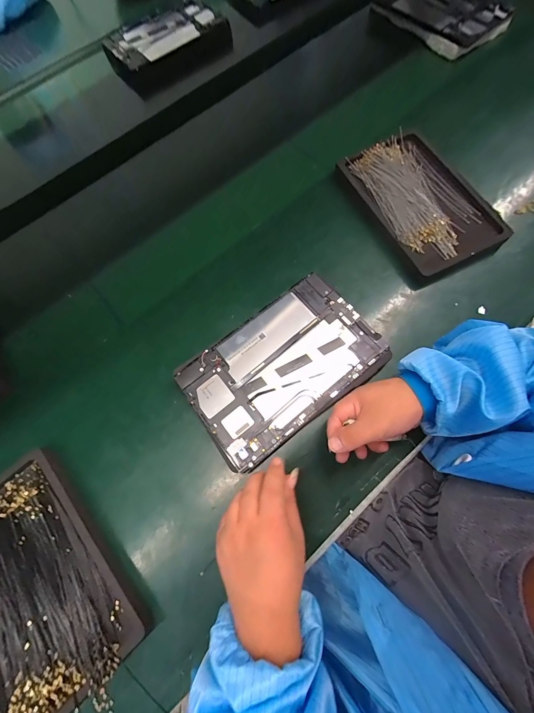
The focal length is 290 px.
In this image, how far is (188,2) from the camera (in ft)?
2.187

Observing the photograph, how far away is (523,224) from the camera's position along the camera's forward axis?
43.3cm

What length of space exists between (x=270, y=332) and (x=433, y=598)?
29.1cm

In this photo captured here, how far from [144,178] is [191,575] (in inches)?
30.08

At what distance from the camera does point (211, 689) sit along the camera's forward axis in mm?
194

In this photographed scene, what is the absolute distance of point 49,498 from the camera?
34.7 cm

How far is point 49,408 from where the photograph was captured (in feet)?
1.289

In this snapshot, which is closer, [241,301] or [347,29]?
[241,301]

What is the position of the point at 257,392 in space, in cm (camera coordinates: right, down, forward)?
(-1.2, 4.5, 35.8)

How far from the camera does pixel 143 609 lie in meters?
0.309

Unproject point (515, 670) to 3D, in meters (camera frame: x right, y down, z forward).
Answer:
(0.128, 0.162, 0.148)

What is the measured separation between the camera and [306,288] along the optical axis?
0.394 m

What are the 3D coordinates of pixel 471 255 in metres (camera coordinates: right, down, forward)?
(0.285, -0.140, 0.401)

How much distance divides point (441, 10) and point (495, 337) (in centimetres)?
79.0

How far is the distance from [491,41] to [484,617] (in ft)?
2.833

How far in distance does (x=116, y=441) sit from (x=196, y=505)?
0.432 ft

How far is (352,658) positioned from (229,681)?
9.7cm

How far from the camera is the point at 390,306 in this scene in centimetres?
41.4

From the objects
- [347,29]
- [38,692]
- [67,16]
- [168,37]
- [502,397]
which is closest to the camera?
[502,397]

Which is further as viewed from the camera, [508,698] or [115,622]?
[115,622]

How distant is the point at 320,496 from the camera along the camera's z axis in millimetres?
358

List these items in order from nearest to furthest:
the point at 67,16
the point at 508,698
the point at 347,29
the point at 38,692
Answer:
the point at 508,698 < the point at 38,692 < the point at 347,29 < the point at 67,16

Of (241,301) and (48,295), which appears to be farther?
(48,295)
